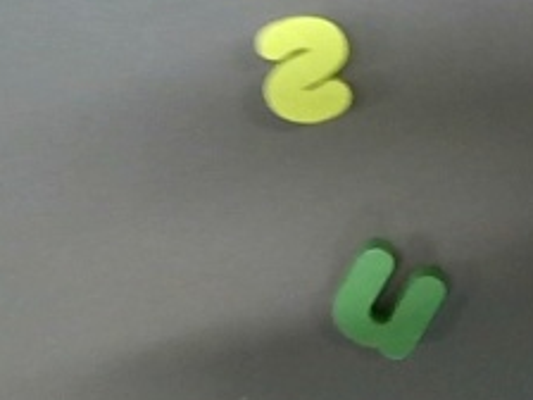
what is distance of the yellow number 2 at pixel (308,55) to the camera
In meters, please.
~0.210 metres
